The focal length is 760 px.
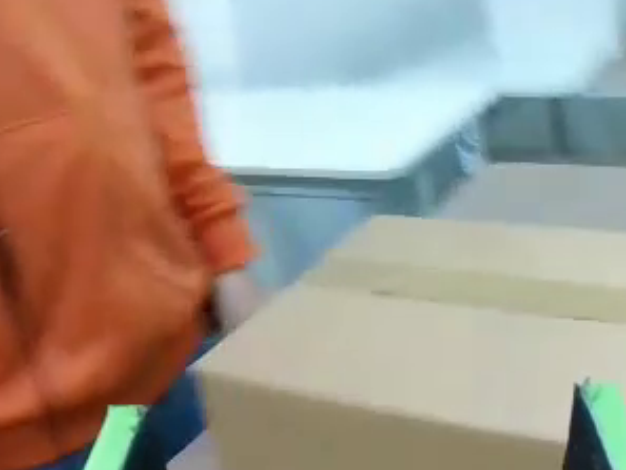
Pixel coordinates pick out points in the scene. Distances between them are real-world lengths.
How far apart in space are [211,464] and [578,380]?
25.0 cm

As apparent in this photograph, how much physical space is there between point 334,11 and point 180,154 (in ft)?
5.678

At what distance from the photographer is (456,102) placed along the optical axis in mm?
1324

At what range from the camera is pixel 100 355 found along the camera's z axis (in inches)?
23.22

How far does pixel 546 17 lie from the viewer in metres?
2.135

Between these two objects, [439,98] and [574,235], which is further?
[439,98]

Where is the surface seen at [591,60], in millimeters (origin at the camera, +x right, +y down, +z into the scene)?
(768, -472, 1972)

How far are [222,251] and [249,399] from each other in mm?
306

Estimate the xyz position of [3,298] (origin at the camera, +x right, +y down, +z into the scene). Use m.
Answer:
(-0.225, 0.048, 0.525)

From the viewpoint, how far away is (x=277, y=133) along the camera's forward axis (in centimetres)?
129.2

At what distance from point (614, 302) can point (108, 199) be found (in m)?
0.369

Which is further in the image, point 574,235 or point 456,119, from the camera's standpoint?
point 456,119

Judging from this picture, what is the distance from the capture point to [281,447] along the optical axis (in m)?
0.425

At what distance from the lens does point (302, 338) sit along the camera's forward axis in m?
0.456

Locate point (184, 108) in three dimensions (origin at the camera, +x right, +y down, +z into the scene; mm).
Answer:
(-119, -116, 692)

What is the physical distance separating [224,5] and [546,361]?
1724 mm

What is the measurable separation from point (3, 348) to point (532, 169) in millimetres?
679

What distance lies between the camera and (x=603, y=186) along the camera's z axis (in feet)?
2.812

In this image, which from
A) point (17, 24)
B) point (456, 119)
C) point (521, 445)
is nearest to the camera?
point (521, 445)

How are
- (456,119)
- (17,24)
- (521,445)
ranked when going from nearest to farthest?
(521,445)
(17,24)
(456,119)

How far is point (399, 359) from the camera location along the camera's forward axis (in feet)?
1.358

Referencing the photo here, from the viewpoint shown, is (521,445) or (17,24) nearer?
(521,445)

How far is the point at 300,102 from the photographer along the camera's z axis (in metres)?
1.466
